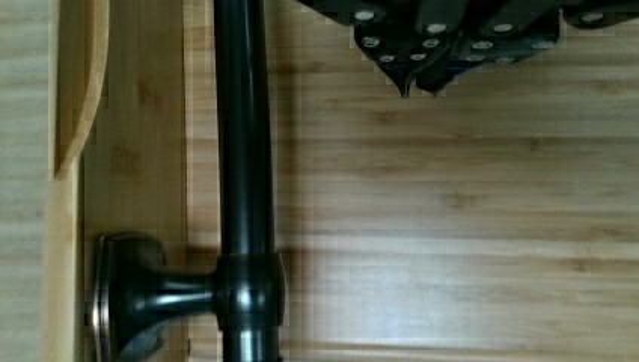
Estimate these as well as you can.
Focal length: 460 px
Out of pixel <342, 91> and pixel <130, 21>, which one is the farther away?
pixel <342, 91>
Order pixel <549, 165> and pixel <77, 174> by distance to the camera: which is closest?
pixel <77, 174>
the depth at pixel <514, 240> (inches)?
9.0
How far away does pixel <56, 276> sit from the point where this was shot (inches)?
6.3
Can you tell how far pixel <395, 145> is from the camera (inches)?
9.6
